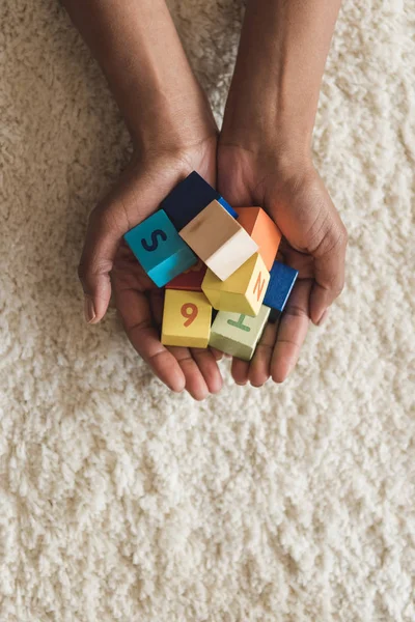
Question: Find the distance between the orange block near (260,232) and the camera. Round it.
Answer: ~67 cm.

Question: what depth is the wooden toy block near (219,239) at
Round it.
Answer: ~65 cm.

Question: Distance, the wooden toy block near (219,239) to the orange block near (260,232)? Round it.
Answer: ~3 cm.

Question: please estimate depth for the yellow block near (239,288)
Round it.
Answer: ~65 cm.

Question: The green block near (238,333) to the blue block near (160,248), how far? Round it.
Answer: ~7 cm.

Question: What's the distance from my viewpoint to the green block near (238,333)? Round it.
Answer: ~67 cm.

